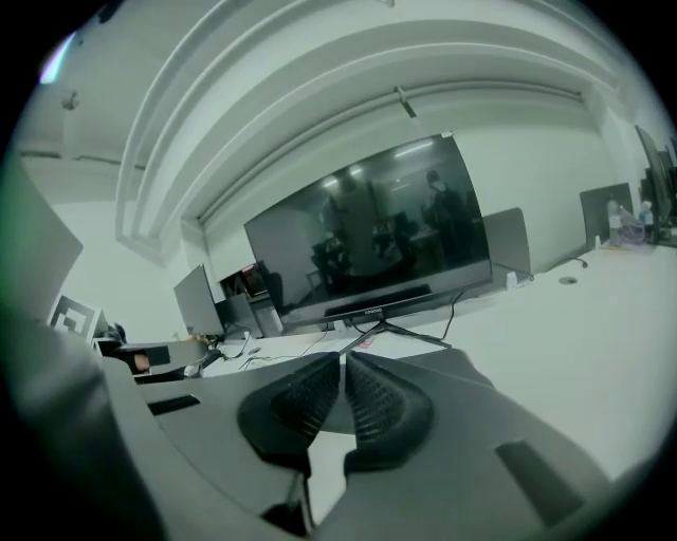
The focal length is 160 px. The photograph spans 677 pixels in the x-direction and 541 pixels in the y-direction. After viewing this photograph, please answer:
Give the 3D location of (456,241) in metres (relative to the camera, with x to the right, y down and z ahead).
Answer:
(0.258, -0.072, 0.315)

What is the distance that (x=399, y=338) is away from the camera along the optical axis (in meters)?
0.420

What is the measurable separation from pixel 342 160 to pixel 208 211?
47.51 inches

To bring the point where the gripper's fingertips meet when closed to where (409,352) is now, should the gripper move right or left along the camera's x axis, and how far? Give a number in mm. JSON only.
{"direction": "right", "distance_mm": 171}

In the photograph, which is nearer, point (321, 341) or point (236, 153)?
point (321, 341)

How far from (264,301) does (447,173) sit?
4.221ft

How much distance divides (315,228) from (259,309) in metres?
1.085

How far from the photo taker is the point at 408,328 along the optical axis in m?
0.457

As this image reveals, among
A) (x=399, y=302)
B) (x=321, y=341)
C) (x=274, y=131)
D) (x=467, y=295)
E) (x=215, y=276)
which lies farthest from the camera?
(x=215, y=276)

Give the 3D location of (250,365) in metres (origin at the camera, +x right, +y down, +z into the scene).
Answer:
(-0.343, 0.345, 0.511)

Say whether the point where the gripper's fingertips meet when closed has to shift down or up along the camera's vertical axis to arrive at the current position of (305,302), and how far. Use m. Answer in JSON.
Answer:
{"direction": "down", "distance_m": 0.033}

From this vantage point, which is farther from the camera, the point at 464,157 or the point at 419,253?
the point at 464,157

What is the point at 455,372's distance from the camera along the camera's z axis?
9.32 inches

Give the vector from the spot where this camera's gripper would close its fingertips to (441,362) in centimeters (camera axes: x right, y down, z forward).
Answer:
(21.2, 13.1, 16.8)

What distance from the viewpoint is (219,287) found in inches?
49.57

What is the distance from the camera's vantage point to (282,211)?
0.416 meters

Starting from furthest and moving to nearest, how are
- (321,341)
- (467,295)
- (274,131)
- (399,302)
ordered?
1. (274,131)
2. (321,341)
3. (467,295)
4. (399,302)

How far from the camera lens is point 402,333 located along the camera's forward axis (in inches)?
16.29

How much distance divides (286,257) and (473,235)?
0.479 m

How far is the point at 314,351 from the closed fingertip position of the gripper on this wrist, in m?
0.458

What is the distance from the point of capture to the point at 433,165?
0.292 metres

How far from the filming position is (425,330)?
0.415 meters

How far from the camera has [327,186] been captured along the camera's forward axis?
0.368 meters

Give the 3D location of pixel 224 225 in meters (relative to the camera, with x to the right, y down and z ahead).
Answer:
(-0.929, -0.382, 1.093)

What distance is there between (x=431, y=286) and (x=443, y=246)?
0.098 metres

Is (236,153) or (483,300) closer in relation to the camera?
(483,300)

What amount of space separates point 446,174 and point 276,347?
2.646ft
